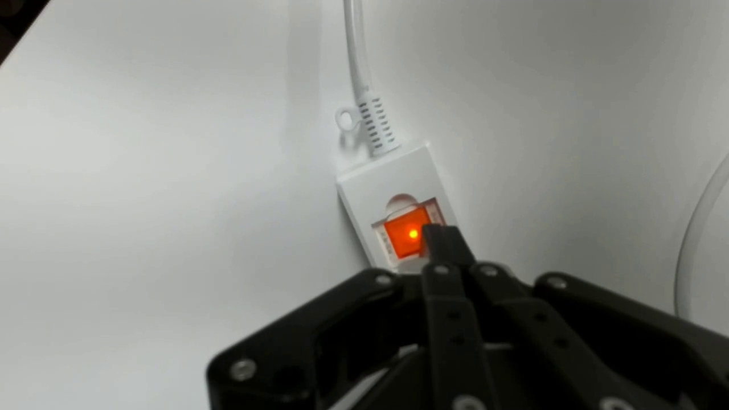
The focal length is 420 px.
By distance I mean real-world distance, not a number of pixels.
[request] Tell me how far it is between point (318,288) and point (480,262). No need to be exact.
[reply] 13 cm
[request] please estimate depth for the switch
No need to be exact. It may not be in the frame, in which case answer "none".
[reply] 20 cm
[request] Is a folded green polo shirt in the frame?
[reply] nope
